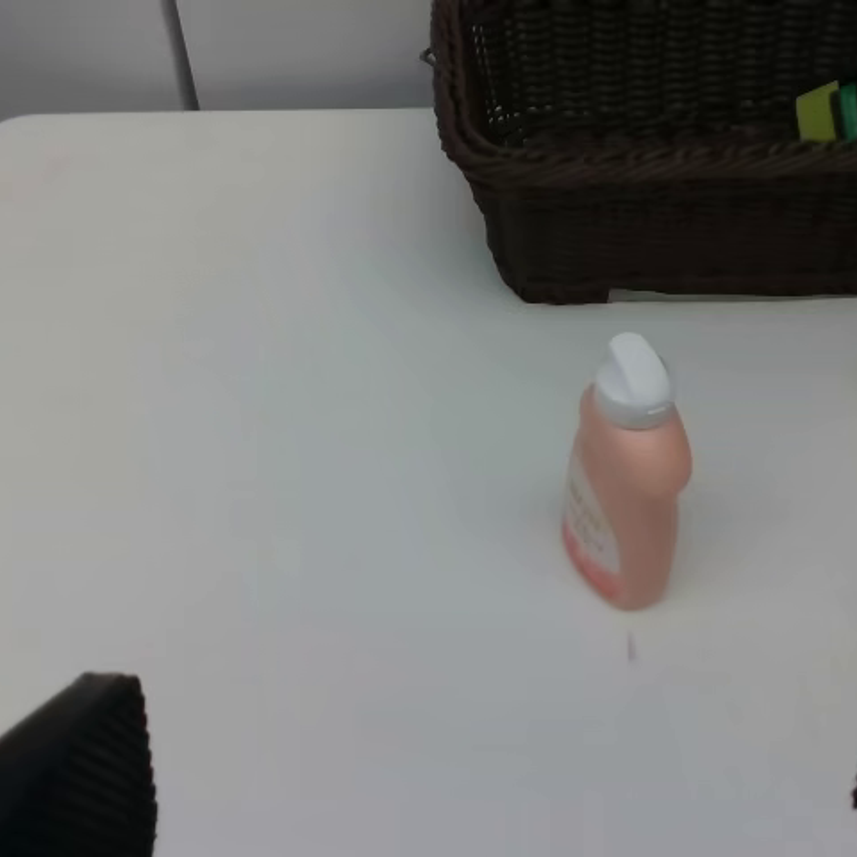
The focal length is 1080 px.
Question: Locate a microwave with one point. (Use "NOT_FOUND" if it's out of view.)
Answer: NOT_FOUND

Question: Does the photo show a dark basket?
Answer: yes

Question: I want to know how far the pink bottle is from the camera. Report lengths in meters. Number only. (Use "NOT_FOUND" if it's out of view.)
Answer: 0.368

